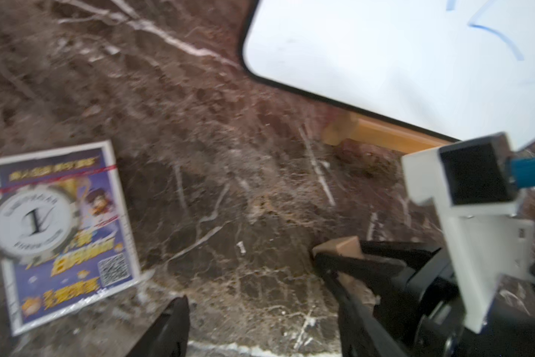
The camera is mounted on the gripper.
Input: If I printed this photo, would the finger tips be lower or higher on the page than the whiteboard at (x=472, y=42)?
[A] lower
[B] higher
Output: A
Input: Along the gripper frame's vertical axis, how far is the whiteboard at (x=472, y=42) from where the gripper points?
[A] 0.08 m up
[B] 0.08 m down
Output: A
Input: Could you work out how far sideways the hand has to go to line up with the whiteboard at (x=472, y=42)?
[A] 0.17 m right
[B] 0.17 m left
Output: A
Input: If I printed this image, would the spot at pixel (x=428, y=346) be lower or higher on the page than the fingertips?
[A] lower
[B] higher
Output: A
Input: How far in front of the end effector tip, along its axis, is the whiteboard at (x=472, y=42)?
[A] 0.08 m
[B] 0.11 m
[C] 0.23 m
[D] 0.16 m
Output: D
